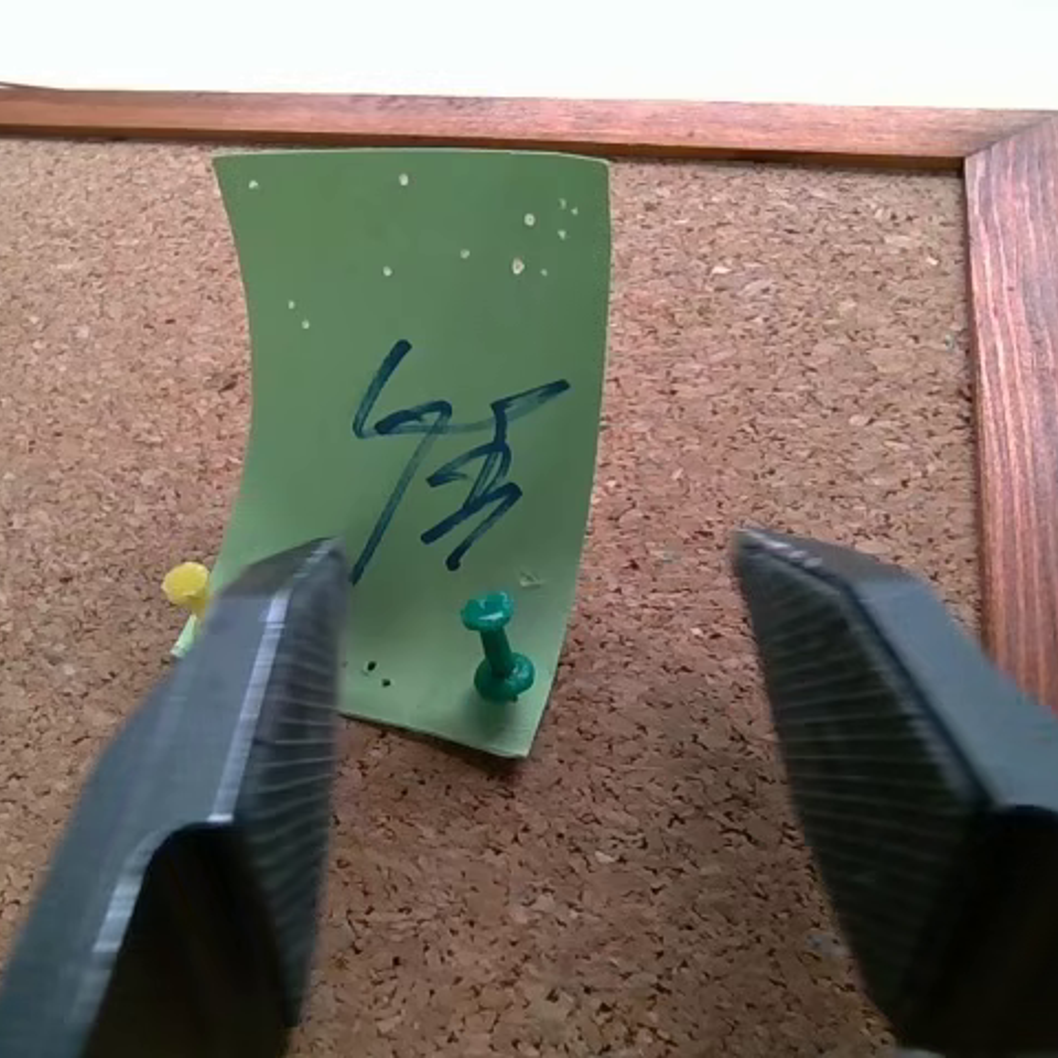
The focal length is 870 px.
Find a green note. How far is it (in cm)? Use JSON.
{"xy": [430, 285], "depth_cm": 11.0}
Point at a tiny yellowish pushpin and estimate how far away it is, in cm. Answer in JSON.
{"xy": [184, 585], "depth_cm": 11.3}
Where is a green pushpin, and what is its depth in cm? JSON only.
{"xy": [508, 673], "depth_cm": 10.5}
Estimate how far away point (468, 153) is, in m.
0.104
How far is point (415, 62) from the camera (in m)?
0.218
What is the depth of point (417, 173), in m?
0.106
